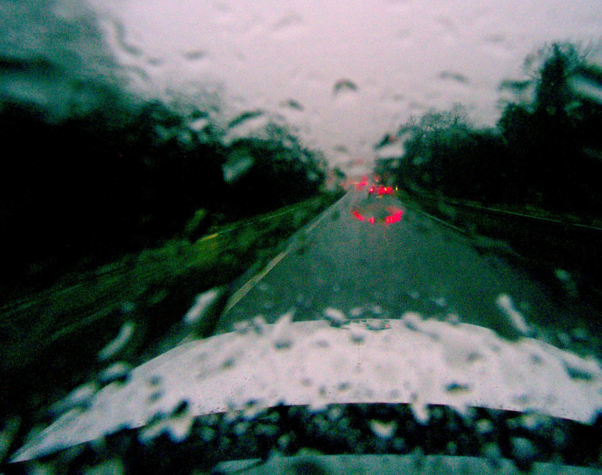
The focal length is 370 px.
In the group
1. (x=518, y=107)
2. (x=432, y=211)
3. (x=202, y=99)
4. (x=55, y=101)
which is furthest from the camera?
(x=518, y=107)

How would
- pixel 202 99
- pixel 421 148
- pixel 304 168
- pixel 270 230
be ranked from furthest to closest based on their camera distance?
1. pixel 421 148
2. pixel 304 168
3. pixel 202 99
4. pixel 270 230

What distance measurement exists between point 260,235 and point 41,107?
874 centimetres

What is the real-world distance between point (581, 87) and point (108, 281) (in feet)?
67.8

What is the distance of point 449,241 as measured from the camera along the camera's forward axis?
29.9 ft

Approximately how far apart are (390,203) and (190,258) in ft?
73.2

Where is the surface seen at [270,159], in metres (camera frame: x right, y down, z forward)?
(-3.13, -8.03, 38.32)

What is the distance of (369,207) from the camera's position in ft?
94.1

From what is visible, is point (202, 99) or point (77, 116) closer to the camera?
point (77, 116)

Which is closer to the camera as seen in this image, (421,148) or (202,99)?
(202,99)

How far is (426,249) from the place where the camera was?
27.3ft

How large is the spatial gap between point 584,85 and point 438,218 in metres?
10.6

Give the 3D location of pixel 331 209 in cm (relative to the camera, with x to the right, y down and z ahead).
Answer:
(188, -165, 2211)

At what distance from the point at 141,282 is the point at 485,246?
725 cm

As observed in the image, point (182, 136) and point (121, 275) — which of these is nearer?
point (121, 275)

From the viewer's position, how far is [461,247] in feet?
27.2

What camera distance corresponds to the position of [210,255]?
8555 millimetres

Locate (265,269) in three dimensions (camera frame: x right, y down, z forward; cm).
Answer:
(-61, 55, 695)

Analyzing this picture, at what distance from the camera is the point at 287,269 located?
7.07 meters

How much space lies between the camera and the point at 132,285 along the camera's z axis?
6434 millimetres

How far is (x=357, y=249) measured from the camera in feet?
27.7

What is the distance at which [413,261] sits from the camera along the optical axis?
6.91 metres

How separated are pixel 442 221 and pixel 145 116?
12.8m
